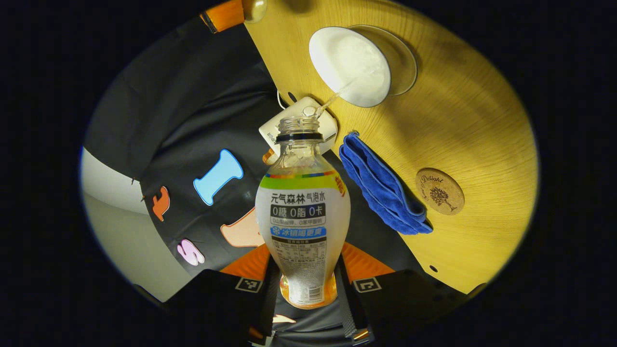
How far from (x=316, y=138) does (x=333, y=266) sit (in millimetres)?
95

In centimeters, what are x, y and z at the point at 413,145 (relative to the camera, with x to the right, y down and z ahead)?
(13.8, -4.6, 16.3)

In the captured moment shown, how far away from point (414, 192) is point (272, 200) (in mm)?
272

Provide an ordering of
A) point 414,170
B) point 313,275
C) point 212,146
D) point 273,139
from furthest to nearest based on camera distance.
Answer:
point 212,146, point 273,139, point 414,170, point 313,275

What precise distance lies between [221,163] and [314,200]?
0.715 m

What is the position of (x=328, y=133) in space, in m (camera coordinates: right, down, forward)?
(0.046, -0.105, 0.320)

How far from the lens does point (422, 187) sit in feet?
0.655

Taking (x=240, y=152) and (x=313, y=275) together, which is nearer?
(x=313, y=275)

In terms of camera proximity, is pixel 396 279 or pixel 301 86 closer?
pixel 396 279

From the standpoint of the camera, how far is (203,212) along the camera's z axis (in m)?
0.633

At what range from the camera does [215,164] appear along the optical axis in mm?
654

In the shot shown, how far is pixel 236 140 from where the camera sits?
644 millimetres

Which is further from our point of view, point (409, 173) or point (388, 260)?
point (388, 260)

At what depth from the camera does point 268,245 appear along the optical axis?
0.080 meters

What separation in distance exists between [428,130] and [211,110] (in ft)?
2.764

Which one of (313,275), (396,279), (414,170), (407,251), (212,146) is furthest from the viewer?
(212,146)

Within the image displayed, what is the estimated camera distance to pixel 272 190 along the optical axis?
75 mm

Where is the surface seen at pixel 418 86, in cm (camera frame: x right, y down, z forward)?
(10.1, -9.2, 9.0)

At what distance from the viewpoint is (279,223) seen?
0.228 feet

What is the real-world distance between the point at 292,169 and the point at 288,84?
0.432m

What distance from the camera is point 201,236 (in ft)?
1.985

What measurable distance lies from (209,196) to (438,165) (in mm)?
818

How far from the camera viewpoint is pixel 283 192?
0.072 metres
